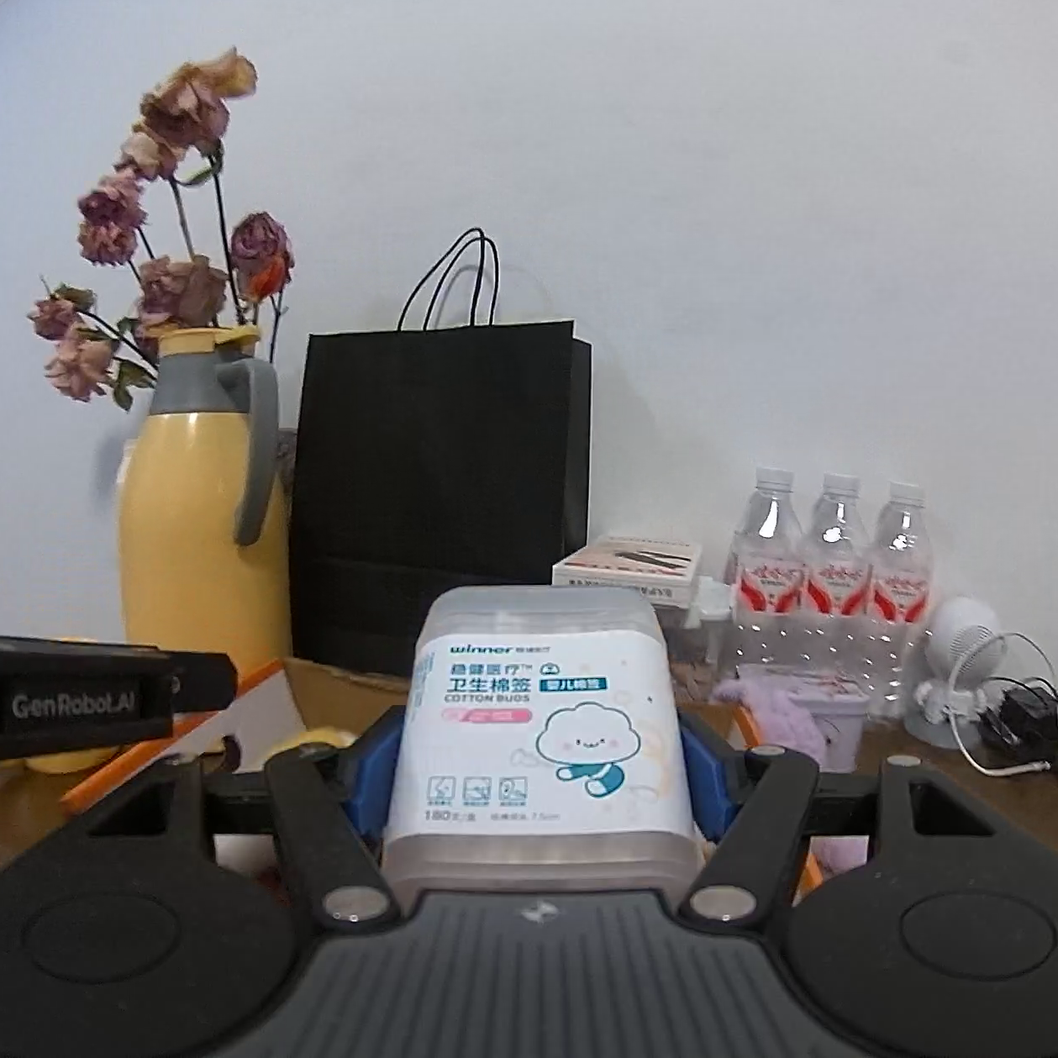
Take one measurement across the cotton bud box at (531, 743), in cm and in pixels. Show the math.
Real size ≈ 4.7 cm
Endpoints: (400, 745), (680, 742)
Size in the image = √((680 − 400)² + (745 − 742)²) = 280 px
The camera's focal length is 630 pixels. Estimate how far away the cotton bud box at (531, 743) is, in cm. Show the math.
Distance = focal length × real size / size in the image = 630 × 4.7 / 280 = 10.6 cm
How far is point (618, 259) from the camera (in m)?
0.54
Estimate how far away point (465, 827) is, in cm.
8.8
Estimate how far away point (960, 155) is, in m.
0.43
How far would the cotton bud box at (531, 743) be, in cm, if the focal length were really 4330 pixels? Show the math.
Distance = focal length × real size / size in the image = 4330 × 4.7 / 280 = 72.7 cm
